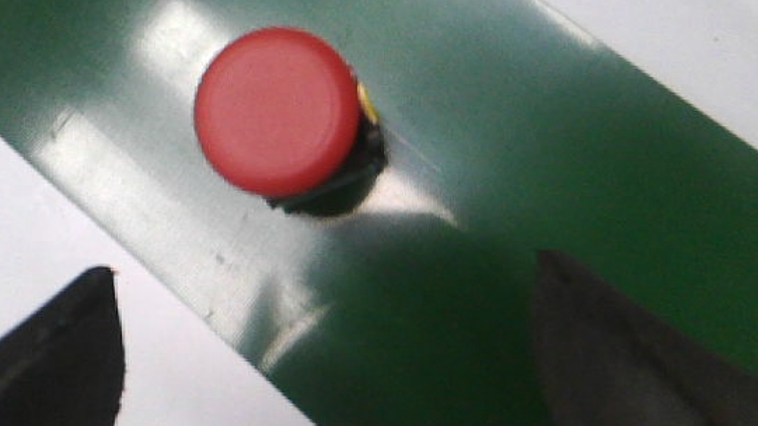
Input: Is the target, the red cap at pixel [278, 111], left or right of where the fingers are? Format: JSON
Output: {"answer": "left"}
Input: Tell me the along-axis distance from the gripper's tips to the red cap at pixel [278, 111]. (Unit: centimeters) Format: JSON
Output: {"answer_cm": 3.3}
